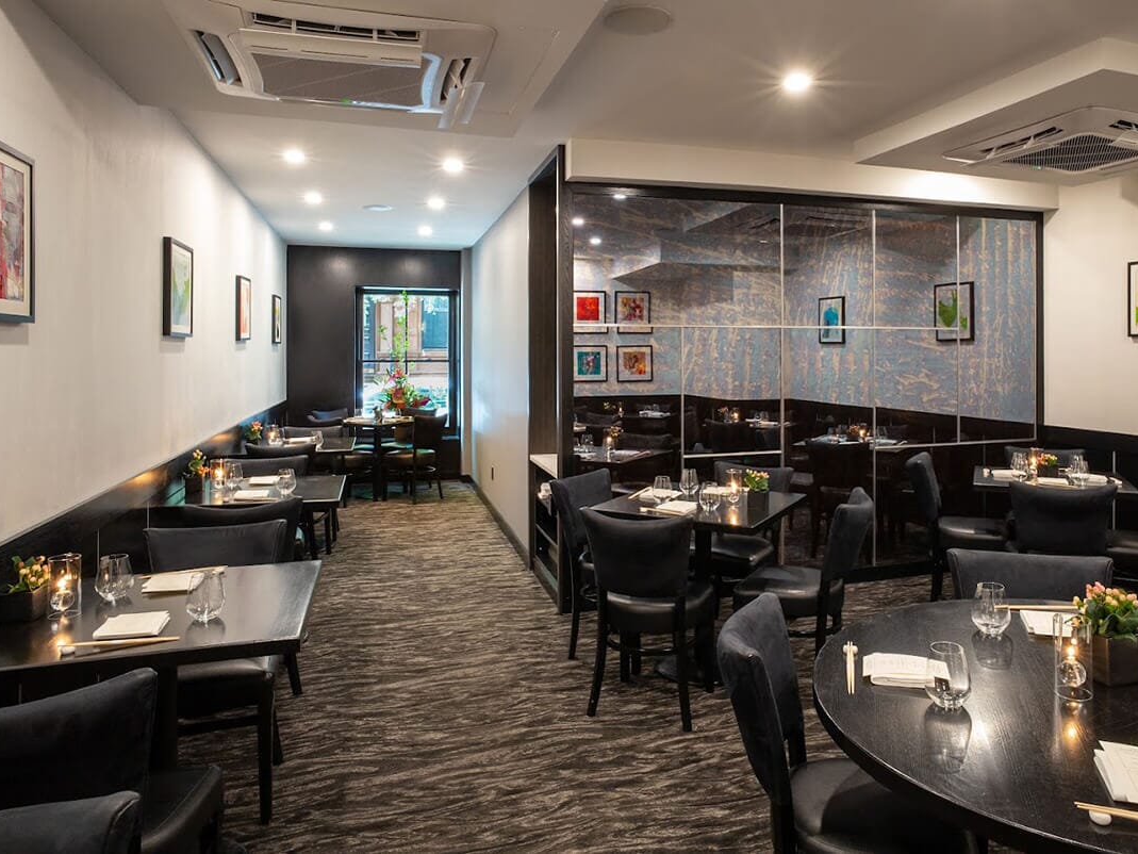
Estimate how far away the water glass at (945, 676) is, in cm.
173.1
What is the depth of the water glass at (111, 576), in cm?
240.8
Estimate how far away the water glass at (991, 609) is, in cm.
213.1
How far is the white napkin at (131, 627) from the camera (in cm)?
215.6
